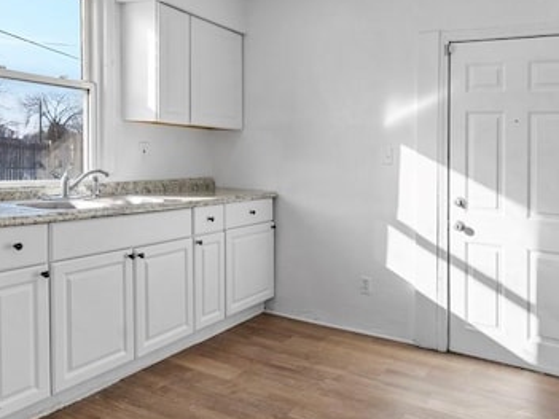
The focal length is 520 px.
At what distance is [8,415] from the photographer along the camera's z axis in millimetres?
2202

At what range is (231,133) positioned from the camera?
4.01 m

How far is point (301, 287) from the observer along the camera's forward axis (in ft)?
12.5

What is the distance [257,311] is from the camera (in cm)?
389

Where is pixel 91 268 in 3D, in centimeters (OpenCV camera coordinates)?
(-87, 27, 248)

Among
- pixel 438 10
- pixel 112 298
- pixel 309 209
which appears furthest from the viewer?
pixel 309 209

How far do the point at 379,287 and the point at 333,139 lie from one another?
3.45 ft

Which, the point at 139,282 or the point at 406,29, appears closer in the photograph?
the point at 139,282

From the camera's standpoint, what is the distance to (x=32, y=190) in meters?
2.88

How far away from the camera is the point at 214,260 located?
328cm

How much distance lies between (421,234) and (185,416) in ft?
5.79

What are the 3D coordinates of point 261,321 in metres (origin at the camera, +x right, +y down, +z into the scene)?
(-0.12, 0.79, 3.78)

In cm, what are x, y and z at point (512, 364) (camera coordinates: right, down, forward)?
(135, 89, 303)

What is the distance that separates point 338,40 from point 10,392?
9.05ft

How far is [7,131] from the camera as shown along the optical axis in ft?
9.39

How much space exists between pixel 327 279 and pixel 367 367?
0.83 meters

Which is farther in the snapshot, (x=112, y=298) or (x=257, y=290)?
(x=257, y=290)

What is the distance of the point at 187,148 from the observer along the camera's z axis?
12.6ft

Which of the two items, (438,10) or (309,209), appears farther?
(309,209)

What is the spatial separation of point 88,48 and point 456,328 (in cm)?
283

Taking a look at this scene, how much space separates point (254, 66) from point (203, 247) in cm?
150

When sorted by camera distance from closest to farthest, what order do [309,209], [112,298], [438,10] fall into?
1. [112,298]
2. [438,10]
3. [309,209]

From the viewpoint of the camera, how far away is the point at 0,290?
2126 millimetres
